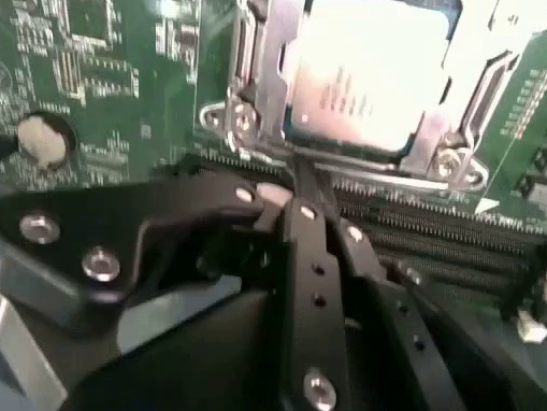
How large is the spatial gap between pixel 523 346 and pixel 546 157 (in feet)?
0.28

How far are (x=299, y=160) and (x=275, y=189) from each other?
2.1cm

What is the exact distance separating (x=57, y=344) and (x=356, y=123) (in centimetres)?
10.6

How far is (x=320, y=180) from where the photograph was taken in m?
0.15

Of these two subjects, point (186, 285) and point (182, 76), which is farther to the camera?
point (182, 76)

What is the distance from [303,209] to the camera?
118 millimetres

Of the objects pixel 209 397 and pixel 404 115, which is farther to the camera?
pixel 404 115

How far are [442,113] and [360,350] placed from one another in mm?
82

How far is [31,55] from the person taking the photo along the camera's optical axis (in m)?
0.15

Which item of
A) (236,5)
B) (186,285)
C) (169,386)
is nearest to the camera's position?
(169,386)

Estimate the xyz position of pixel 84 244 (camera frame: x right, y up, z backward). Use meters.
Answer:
(-0.032, -0.007, -0.072)

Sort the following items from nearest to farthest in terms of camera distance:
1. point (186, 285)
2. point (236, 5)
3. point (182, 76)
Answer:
point (186, 285)
point (236, 5)
point (182, 76)

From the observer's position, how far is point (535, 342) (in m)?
0.18

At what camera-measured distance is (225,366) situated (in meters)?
0.07

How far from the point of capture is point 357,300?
0.335ft

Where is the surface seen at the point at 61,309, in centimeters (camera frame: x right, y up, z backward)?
(-3.3, -1.6, -6.5)

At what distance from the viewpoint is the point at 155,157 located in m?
0.17

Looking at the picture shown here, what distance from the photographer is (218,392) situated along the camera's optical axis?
6.3 cm

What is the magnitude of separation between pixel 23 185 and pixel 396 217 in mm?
163

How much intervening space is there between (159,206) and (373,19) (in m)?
0.08

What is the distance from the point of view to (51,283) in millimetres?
64

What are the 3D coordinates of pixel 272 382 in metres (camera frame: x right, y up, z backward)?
(0.000, -0.027, -0.064)

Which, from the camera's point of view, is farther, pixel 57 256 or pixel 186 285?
pixel 186 285
